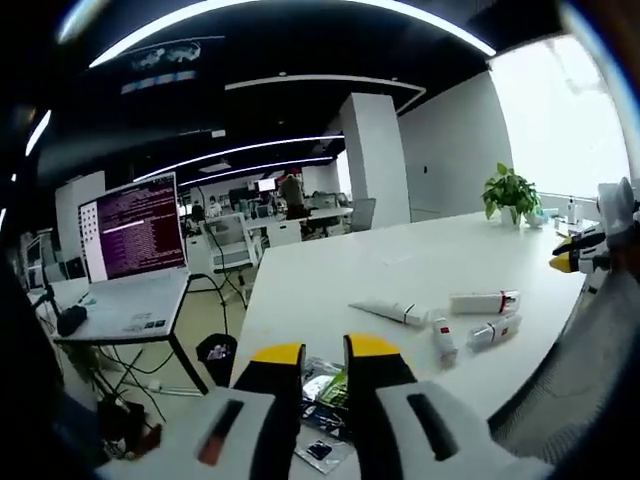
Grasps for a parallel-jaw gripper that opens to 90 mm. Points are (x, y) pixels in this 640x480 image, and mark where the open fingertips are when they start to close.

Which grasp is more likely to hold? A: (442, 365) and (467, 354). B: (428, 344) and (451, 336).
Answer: B

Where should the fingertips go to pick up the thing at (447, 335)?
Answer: [[423, 347], [454, 327]]

